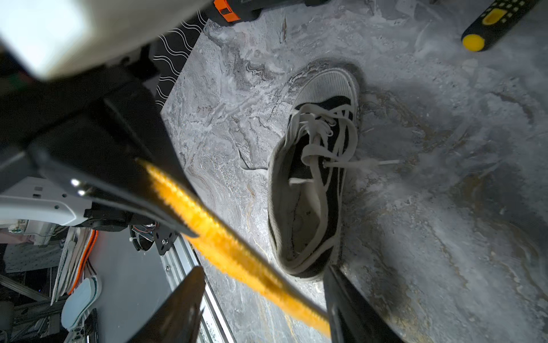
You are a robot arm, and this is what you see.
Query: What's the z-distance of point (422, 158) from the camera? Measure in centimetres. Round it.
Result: 20 cm
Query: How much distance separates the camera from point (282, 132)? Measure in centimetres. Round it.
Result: 31 cm
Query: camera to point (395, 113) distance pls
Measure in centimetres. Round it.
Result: 22 cm
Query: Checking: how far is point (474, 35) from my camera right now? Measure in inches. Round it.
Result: 7 in
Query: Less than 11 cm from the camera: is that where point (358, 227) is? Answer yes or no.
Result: no
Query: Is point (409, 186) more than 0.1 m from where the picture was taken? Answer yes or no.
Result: yes
